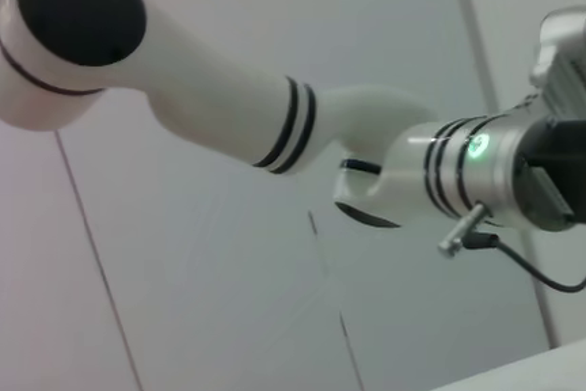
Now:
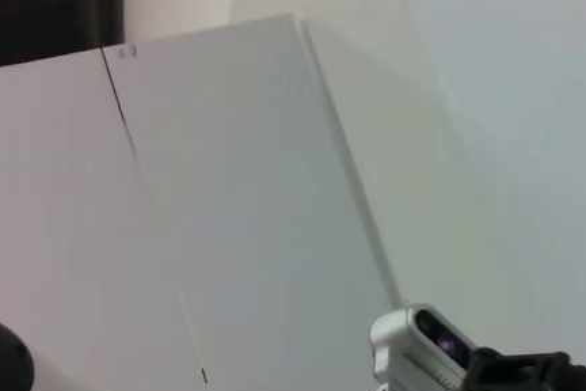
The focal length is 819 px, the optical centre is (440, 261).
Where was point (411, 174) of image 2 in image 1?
out of view
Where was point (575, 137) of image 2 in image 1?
out of view
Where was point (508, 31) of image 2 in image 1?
out of view
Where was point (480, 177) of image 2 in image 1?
out of view
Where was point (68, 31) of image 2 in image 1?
out of view
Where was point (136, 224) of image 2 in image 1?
out of view
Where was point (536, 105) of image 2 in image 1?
out of view
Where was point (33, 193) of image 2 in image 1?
out of view
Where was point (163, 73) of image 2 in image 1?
out of view
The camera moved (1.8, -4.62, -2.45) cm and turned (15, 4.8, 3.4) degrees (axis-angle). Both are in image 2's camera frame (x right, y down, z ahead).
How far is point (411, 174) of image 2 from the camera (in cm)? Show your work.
In image 1: out of view, so can't triangulate
Estimated depth ≈ 130.2 cm
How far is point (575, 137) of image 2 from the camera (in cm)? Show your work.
In image 1: out of view, so can't triangulate
Estimated depth ≈ 89.1 cm
